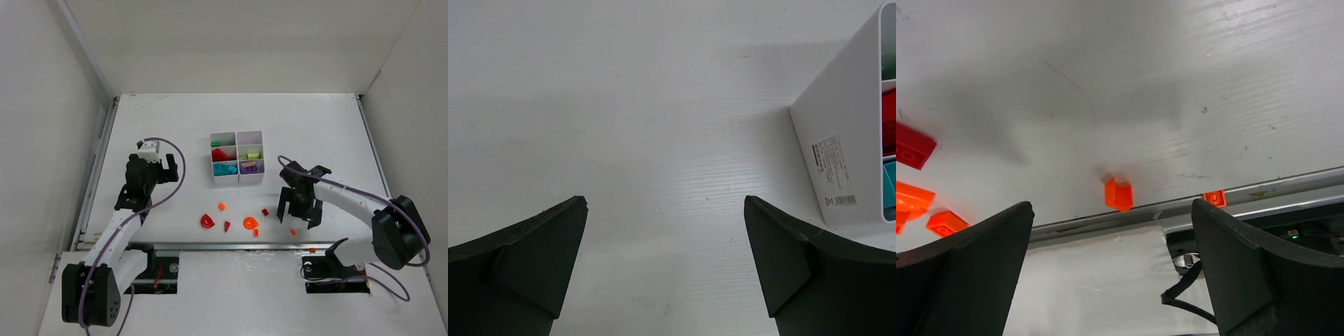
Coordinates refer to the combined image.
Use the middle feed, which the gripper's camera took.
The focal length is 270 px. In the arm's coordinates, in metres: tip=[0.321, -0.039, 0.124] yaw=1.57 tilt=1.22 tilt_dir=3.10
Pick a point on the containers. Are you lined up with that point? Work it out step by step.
Containers: at (851, 139)
Going straight down, the gripper lands at: (657, 228)
Gap right in the picture: about 0.156 m
Gap up in the picture: about 0.063 m
Picture right, in the arm's axes = (cos(yaw), sin(yaw)) = (cos(1.57), sin(1.57)) = (0.001, 1.000)
Picture up, in the arm's axes = (-sin(yaw), cos(yaw)) = (-1.000, 0.001)
Move = gap right * picture right + gap up * picture up = 0.156 * (0.001, 1.000) + 0.063 * (-1.000, 0.001) = (-0.063, 0.156) m
Goal = tip + move = (0.321, -0.039) + (-0.063, 0.156) = (0.258, 0.117) m
Length of the move = sqrt((-0.063)^2 + 0.156^2) = 0.168 m
Lined up (within 0.02 m)? 0.168 >= 0.02, so no
